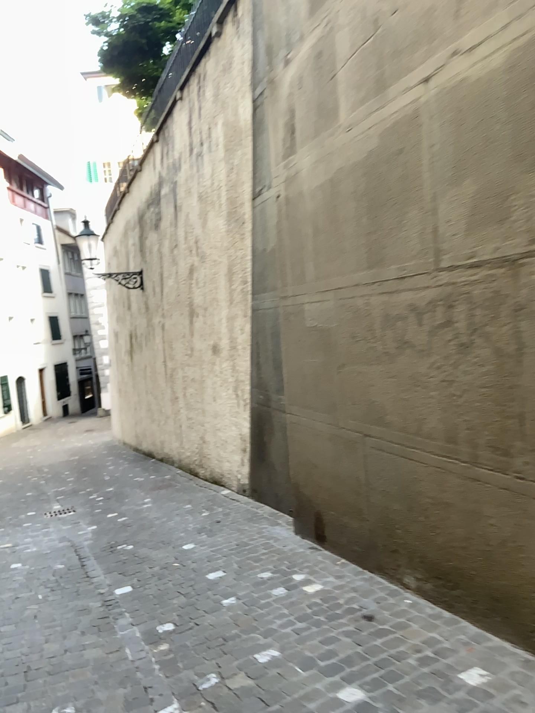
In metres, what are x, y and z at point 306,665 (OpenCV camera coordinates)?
(0.18, 1.39, 2.61)

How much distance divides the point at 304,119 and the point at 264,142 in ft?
2.56

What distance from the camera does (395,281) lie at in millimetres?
3156

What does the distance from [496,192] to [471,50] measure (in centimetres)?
63

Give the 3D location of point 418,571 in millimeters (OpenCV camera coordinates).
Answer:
(808, 1184, 3180)

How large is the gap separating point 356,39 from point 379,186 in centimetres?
85

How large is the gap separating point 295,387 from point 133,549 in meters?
1.83

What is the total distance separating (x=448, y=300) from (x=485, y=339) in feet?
0.95

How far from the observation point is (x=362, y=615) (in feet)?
9.76

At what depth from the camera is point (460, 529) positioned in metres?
2.84

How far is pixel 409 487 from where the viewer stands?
3.20 meters

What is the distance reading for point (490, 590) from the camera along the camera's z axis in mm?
2682

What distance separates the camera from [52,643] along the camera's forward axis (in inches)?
125

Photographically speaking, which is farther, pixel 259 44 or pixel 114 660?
pixel 259 44

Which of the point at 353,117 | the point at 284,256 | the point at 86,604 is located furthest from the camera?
the point at 284,256

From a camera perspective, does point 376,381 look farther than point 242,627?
Yes

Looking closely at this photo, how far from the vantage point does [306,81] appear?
3.91m

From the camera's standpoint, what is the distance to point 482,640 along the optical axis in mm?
2590

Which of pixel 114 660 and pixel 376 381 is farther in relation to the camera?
pixel 376 381

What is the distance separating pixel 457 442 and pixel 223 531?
8.79ft

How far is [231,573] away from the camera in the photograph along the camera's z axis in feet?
12.8

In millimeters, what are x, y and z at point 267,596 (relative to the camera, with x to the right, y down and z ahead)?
(7, 1417, 3420)

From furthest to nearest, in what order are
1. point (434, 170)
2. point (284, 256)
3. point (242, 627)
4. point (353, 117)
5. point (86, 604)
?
point (284, 256) > point (86, 604) > point (353, 117) > point (242, 627) > point (434, 170)
